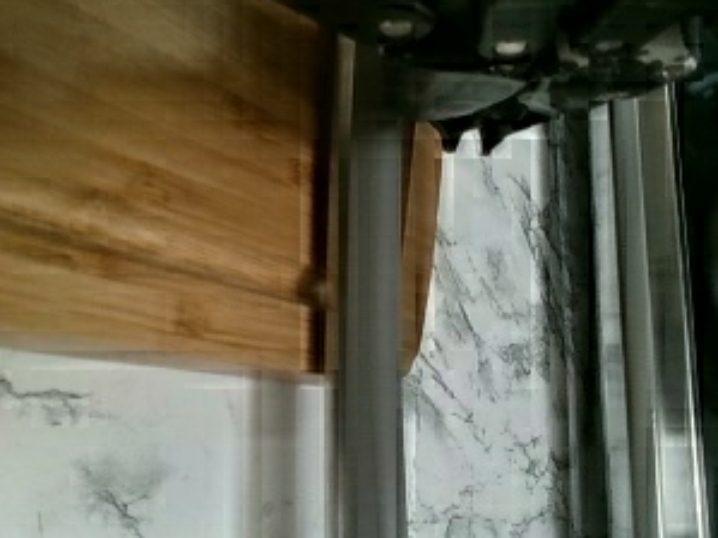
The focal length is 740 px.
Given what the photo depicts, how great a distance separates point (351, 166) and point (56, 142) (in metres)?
0.06

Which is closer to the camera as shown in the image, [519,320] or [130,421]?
[130,421]

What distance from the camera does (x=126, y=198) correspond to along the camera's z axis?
4.89 inches

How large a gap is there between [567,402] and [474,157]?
122 mm

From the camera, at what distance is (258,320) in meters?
0.15

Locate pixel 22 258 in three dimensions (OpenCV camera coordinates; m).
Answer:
(-0.050, -0.002, 0.108)

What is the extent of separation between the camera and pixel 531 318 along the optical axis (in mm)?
306

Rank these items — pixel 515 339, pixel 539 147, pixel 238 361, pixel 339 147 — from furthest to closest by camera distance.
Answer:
1. pixel 539 147
2. pixel 515 339
3. pixel 339 147
4. pixel 238 361

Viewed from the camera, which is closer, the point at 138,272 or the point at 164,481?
the point at 138,272

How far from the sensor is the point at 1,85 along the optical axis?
10.8 cm

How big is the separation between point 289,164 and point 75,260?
0.06 metres

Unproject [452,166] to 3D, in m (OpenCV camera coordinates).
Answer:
(0.033, -0.036, 0.263)

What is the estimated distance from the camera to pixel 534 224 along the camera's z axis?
32.0 centimetres

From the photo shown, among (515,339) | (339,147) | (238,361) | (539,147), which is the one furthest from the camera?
(539,147)

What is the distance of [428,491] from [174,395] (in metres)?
0.10

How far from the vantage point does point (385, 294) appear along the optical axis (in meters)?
0.15

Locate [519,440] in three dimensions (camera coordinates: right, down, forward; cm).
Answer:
(6.1, 6.5, 28.1)

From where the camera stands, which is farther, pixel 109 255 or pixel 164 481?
pixel 164 481

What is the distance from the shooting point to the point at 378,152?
0.16 m

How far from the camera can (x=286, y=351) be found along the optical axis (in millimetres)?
152

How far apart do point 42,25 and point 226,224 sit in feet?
0.15

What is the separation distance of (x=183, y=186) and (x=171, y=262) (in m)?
0.01

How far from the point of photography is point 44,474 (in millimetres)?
127
